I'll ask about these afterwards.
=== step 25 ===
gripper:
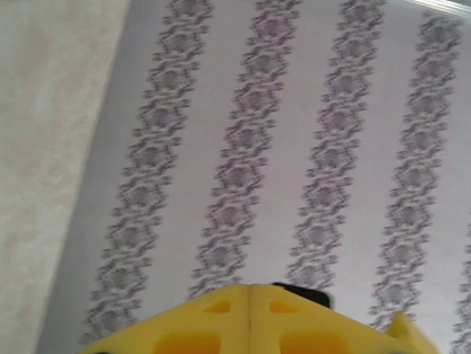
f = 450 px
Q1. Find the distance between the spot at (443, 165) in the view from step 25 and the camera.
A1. 69.1 cm

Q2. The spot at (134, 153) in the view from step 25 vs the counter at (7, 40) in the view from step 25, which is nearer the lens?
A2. The counter at (7, 40) in the view from step 25

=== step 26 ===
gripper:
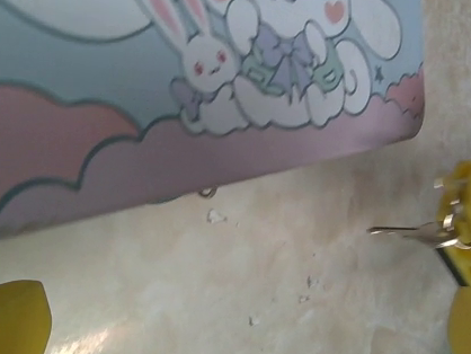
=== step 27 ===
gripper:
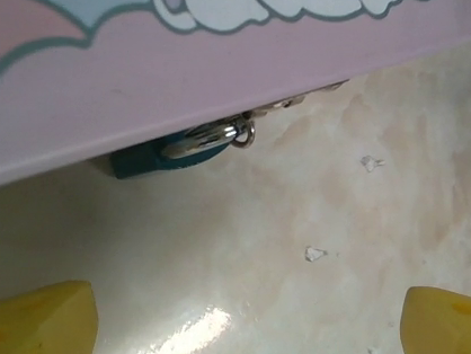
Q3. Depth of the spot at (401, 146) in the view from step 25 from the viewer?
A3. 68.7 cm

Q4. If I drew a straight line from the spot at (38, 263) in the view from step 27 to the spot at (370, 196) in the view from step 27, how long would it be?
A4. 13.5 cm

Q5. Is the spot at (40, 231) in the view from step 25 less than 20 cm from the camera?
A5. No

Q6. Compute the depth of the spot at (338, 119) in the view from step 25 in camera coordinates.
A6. 68.3 cm

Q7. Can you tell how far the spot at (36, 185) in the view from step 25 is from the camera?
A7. 42.6 cm

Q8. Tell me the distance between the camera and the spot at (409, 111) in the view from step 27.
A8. 21.6 cm

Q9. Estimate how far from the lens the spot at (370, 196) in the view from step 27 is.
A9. 19.2 cm

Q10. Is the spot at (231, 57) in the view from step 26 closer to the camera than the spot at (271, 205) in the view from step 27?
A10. Yes

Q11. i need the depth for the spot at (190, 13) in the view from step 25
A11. 67.4 cm

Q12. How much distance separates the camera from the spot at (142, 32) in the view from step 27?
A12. 4.8 cm

